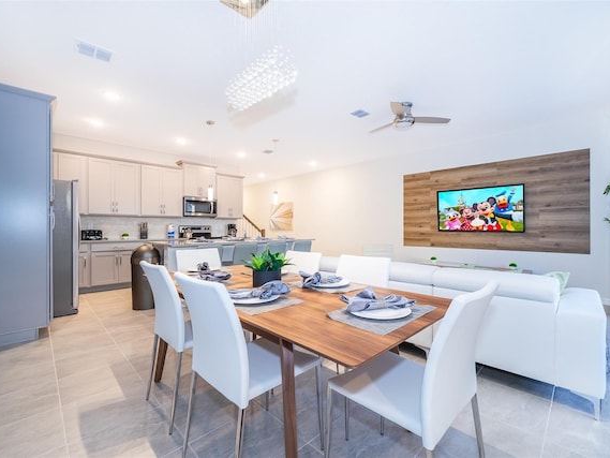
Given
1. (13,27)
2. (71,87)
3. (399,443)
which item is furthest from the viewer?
(71,87)

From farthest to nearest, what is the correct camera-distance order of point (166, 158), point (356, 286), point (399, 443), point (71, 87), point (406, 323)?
1. point (166, 158)
2. point (71, 87)
3. point (356, 286)
4. point (399, 443)
5. point (406, 323)

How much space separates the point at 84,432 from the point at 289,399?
1.31 meters

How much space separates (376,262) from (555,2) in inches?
89.2

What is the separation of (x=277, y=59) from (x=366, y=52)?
0.88 m

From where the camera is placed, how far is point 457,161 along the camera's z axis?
206 inches

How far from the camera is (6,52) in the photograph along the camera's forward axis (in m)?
2.65

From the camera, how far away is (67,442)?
1.56m

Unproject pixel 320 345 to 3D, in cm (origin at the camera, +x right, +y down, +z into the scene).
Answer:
(5, 40, 97)

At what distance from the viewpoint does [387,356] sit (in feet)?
4.76

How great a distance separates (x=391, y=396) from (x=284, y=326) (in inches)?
20.9

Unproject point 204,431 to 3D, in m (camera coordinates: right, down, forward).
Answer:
(-0.57, 1.15, 1.62)

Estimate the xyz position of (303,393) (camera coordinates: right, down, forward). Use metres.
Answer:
(0.00, 1.16, 1.99)

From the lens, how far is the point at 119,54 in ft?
8.67

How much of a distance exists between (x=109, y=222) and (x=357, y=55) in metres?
5.45

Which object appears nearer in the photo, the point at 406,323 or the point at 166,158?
the point at 406,323

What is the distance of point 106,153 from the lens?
545 cm

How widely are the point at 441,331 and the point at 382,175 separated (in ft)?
19.0

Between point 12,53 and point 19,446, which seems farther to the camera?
point 12,53

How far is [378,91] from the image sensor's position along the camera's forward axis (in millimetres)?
3285

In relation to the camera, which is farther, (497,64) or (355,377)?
(497,64)

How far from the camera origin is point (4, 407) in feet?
6.09

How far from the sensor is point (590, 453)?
54.0 inches
